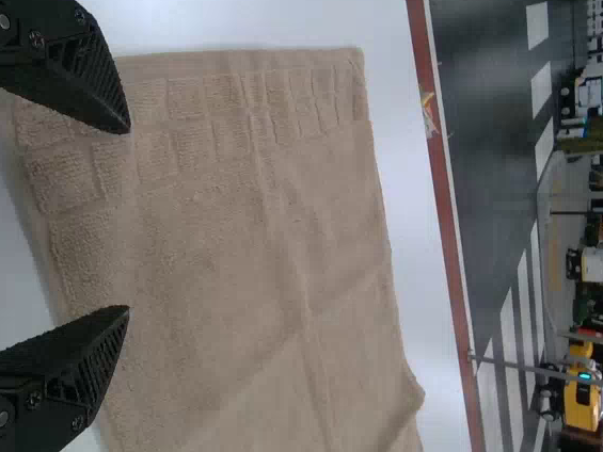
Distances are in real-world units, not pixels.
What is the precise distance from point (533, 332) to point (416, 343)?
627.3 cm

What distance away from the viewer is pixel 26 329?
18.0 centimetres

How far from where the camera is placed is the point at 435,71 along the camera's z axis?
2864 mm

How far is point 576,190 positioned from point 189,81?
31.715ft

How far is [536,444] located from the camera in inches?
251.66

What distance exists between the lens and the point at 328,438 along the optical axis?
370mm

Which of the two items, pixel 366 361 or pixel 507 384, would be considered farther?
pixel 507 384

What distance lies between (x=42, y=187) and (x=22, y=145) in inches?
0.76

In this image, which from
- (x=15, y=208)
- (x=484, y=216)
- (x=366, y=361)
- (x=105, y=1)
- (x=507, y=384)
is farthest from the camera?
(x=507, y=384)

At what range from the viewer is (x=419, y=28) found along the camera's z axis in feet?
8.635

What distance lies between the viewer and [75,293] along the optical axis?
0.195m

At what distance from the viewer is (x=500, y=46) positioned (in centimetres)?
425.9

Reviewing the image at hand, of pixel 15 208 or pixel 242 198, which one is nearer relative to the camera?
pixel 15 208

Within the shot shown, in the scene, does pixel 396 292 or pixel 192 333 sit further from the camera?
pixel 396 292

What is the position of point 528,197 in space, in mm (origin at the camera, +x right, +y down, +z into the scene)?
(2982, -373, 5567)

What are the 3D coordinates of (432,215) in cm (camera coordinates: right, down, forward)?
(17.6, -1.4, 56.8)

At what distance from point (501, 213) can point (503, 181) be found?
337mm

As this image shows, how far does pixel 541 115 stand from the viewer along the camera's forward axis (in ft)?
20.806

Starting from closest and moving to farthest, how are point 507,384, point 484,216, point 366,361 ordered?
point 366,361
point 484,216
point 507,384

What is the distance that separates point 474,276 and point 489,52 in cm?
212.2

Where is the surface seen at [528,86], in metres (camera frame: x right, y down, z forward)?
(2.965, -1.822, 5.496)

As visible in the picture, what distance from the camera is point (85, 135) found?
0.196 meters

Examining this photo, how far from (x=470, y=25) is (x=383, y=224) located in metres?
3.687
